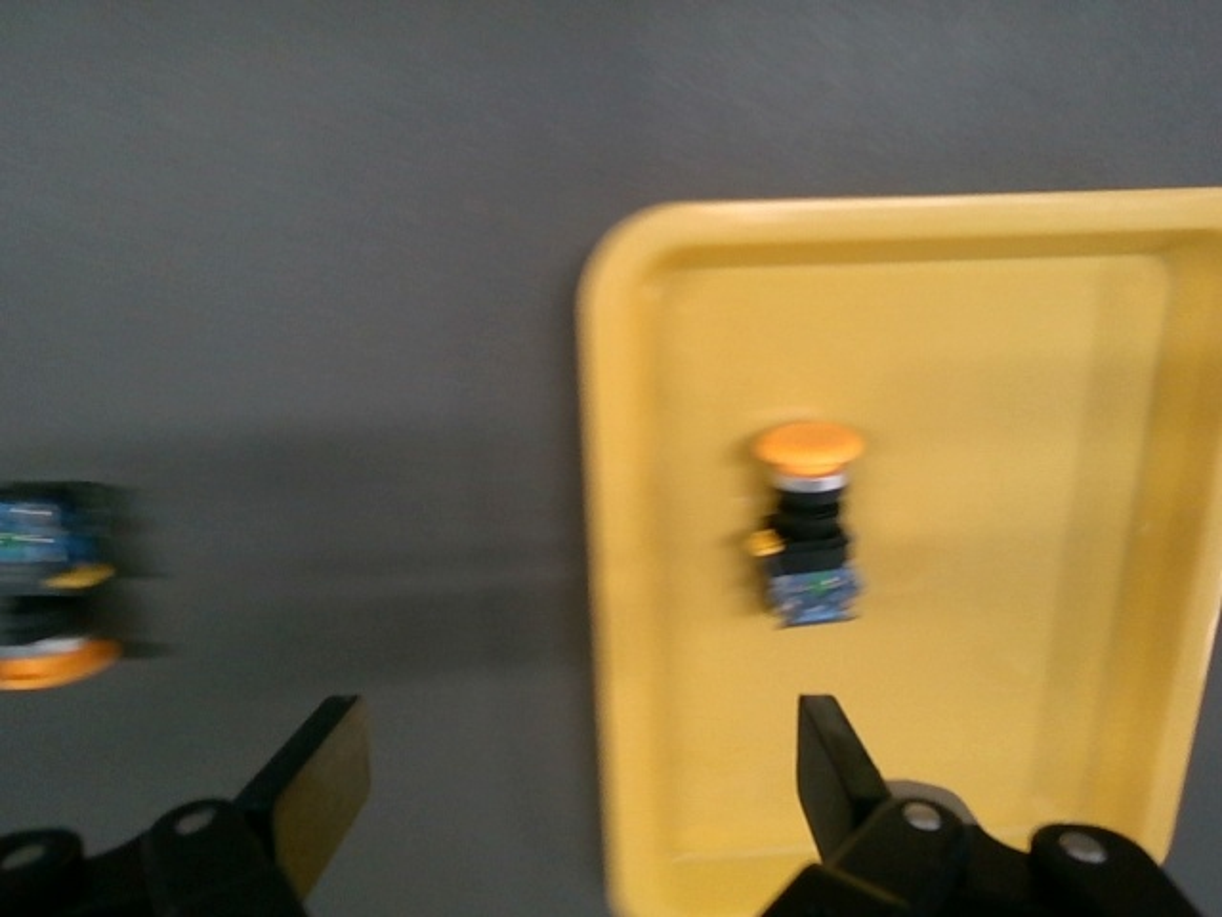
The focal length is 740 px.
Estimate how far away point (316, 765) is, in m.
0.126
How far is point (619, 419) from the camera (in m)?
0.274
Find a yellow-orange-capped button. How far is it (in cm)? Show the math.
Location: (812, 447)
Opposite edges: (755, 449), (862, 449)
Size in the image = 862 − 755 = 107 px
Real size ≈ 4.0 cm
Depth = focal length × real size / size in the image = 740 × 4.0 / 107 = 27.7 cm
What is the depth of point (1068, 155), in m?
0.284
